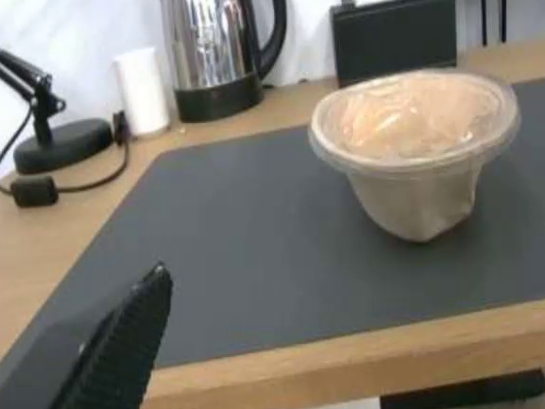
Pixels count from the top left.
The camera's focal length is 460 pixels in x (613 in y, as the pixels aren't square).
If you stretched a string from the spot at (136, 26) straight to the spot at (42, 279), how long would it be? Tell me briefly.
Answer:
approx 55.8 centimeters
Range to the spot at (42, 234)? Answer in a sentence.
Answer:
I'd estimate 51.6 centimeters.
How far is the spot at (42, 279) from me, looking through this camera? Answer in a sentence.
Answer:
The camera is 42.6 centimeters from the spot at (42, 279).
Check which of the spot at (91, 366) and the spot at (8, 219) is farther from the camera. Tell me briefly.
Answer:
Farther: the spot at (8, 219)
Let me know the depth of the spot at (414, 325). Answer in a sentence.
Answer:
The depth is 26.0 centimeters.
